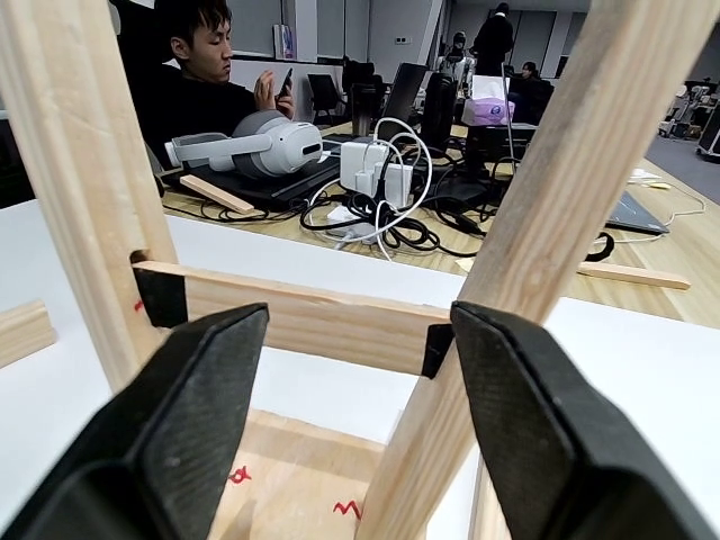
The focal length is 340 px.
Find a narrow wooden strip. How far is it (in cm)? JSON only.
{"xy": [363, 331], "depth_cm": 12.3}
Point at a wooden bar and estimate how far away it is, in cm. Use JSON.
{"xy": [63, 84], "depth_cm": 10.9}
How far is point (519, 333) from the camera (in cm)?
7.4
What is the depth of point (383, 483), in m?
0.146
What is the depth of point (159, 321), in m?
0.140
